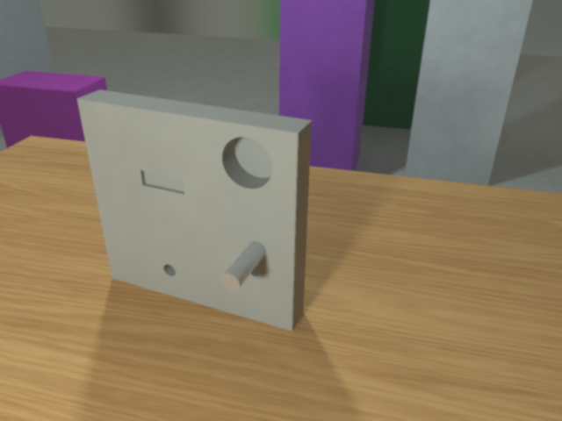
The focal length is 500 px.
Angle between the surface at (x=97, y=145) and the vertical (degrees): 0
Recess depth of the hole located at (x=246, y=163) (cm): 2.1
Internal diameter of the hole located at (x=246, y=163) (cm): 4.0
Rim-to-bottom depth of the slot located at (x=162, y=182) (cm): 0.4
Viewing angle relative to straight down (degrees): 61
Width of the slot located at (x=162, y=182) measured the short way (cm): 1.4
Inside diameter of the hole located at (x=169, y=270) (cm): 1.2
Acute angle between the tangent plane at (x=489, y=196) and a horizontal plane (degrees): 0
